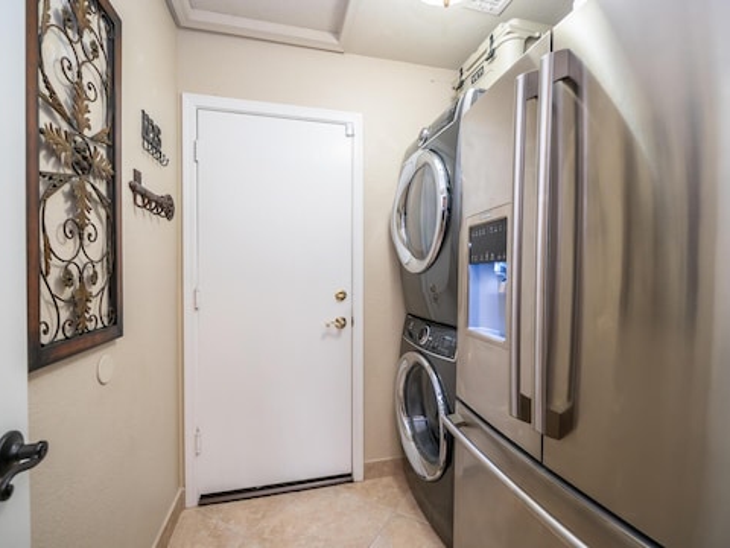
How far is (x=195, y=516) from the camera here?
5.28 ft

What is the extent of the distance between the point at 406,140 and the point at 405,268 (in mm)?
835

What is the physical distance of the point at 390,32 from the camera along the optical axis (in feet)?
5.55

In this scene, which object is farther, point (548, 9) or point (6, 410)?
point (548, 9)

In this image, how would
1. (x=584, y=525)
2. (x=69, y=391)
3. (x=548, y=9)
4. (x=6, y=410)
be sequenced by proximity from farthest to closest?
(x=548, y=9) > (x=69, y=391) > (x=584, y=525) > (x=6, y=410)

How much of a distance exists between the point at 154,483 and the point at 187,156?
5.03 ft

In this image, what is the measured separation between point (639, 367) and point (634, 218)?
0.85 feet

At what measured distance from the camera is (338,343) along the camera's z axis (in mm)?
1862

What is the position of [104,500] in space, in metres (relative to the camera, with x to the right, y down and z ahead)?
(-0.78, 0.67, 0.95)

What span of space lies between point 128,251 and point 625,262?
143cm

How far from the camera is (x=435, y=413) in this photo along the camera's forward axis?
1459 mm

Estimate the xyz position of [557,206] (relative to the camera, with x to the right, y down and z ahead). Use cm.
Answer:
(41, -14, 65)

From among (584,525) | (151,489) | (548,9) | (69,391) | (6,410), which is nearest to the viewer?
(6,410)

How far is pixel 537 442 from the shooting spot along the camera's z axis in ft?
2.47

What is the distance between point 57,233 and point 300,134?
4.28ft

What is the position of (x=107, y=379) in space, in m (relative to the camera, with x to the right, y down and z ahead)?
(-0.79, 0.32, 0.97)

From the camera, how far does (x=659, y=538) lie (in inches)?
20.2

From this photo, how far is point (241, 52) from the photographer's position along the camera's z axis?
1.72 meters

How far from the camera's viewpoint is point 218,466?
1726mm

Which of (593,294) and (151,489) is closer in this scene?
(593,294)

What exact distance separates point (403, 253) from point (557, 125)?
105cm

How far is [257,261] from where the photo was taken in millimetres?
1758

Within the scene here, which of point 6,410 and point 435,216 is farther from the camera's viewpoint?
point 435,216
